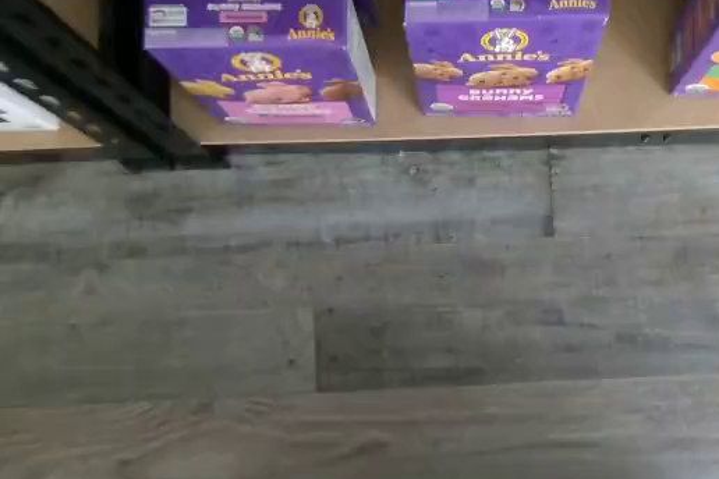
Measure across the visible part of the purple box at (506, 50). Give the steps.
Actual span: about 13.6 cm
Endpoints: (410, 50), (597, 50)
Span in the image = 597 - 410 = 187 px
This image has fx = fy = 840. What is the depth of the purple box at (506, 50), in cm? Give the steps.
Depth = focal length * actual span / span in the image = 840 * 13.6 / 187 = 61.1 cm
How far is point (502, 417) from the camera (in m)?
0.816
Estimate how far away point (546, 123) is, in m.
0.767
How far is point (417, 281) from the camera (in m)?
0.829
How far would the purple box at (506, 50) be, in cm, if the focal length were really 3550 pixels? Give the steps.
Depth = focal length * actual span / span in the image = 3550 * 13.6 / 187 = 258.2 cm
